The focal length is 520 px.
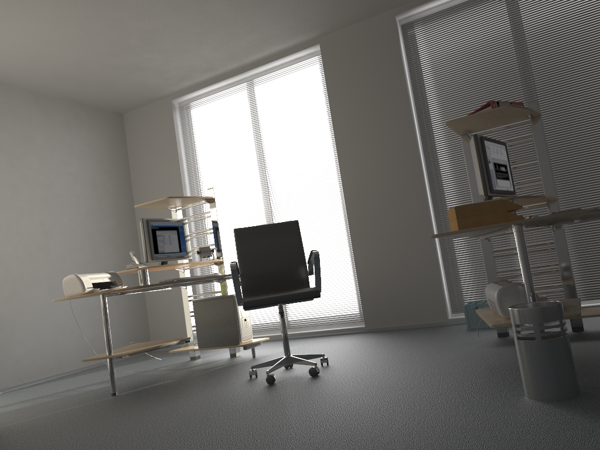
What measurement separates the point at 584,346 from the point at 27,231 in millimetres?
4891

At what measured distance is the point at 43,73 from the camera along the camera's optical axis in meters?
5.16

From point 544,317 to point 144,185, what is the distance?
5.28 m

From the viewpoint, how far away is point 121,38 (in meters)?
4.71

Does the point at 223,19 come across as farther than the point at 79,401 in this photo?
Yes

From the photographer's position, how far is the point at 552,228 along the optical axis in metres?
3.43

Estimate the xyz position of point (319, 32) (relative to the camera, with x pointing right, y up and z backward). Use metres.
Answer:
(0.20, 1.92, -5.18)

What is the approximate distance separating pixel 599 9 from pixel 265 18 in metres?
2.78

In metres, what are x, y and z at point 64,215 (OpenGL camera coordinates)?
(-2.52, 0.10, -5.56)

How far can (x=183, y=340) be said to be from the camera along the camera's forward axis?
4.08 meters

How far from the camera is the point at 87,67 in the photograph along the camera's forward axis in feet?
17.0

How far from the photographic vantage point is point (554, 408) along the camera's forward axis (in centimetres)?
195

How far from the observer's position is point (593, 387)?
7.00 ft

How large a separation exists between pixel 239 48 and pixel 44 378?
3771 mm

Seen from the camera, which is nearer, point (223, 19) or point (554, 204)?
point (554, 204)

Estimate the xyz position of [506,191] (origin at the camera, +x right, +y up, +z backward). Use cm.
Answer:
(130, 21, -328)

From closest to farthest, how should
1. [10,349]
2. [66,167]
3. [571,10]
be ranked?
[571,10] < [10,349] < [66,167]

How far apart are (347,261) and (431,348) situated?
1.72 meters

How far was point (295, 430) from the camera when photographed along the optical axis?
2.16m

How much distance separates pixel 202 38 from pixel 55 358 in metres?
3.45

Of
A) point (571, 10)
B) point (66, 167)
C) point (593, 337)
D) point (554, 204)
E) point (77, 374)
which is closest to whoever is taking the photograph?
point (593, 337)

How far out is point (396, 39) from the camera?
491 centimetres
